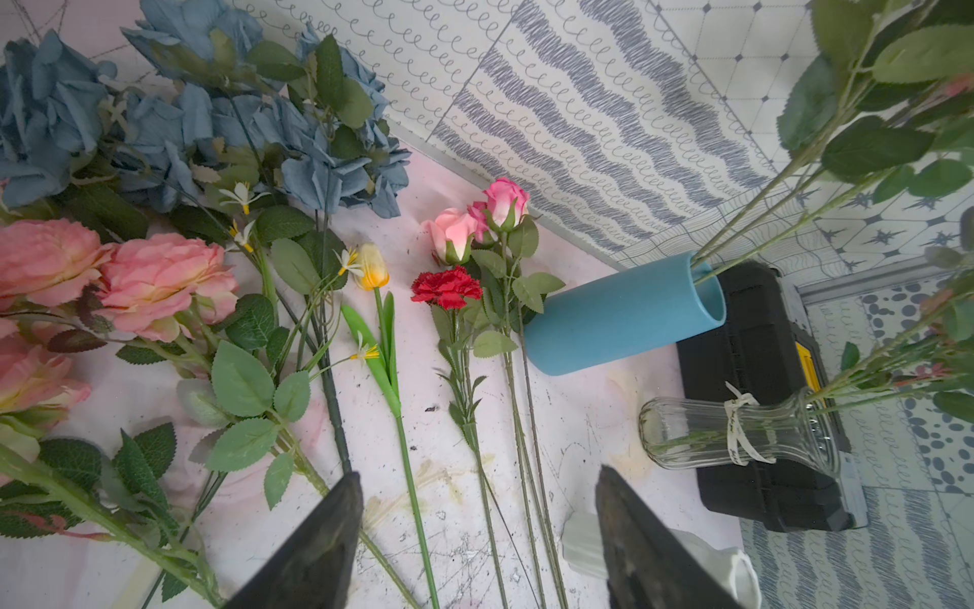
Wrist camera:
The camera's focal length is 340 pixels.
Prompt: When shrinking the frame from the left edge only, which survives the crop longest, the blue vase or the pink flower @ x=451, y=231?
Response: the blue vase

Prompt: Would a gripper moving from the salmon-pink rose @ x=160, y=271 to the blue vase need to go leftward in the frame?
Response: no

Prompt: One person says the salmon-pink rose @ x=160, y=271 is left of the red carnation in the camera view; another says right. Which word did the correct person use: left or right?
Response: left

